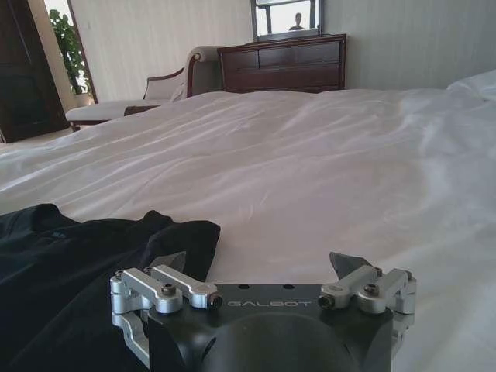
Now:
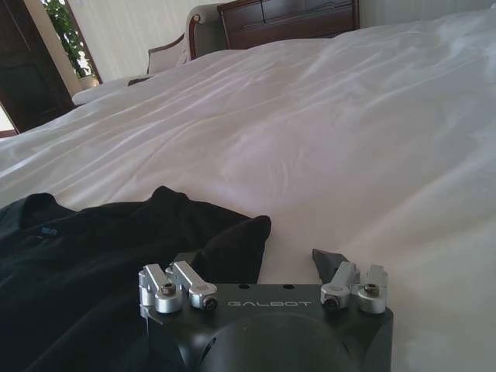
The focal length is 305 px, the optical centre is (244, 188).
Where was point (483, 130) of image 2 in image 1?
[402, 193]
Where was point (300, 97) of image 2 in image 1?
[276, 147]
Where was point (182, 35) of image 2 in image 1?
[182, 69]
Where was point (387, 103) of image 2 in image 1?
[341, 162]
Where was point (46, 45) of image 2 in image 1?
[47, 61]
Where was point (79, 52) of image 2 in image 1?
[79, 70]
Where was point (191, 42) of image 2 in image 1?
[189, 77]
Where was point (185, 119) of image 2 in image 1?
[177, 155]
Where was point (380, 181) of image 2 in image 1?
[321, 223]
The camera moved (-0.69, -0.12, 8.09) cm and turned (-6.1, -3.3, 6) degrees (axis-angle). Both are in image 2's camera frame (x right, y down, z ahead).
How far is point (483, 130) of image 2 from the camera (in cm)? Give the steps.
Same point in image 1: (402, 193)
Lens distortion: small
With the camera's turn undone = (402, 193) rotated by (6.1, 3.3, -6) degrees = (424, 142)
Parallax in x = 424 - 483 = -59 px
Pixels from centre = 424 - 244 = 180 px
Depth = (focal length × move right - pixels from centre × move ahead) / parallax = (305 × (-0.69) - 180 × 8.09) / (-59) = (-210.45 - 1456.2) / (-59) = -1666.65 / (-59) = 28.2 cm
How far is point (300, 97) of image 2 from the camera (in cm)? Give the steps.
Same point in image 1: (276, 147)
Lens distortion: small
With the camera's turn undone = (276, 147) rotated by (6.1, 3.3, -6) degrees = (288, 109)
Parallax in x = 288 - 300 = -12 px
Pixels from centre = 288 - 244 = 44 px
Depth = (focal length × move right - pixels from centre × move ahead) / parallax = (305 × (-0.69) - 44 × 8.09) / (-12) = (-210.45 - 355.96) / (-12) = -566.41 / (-12) = 47.2 cm
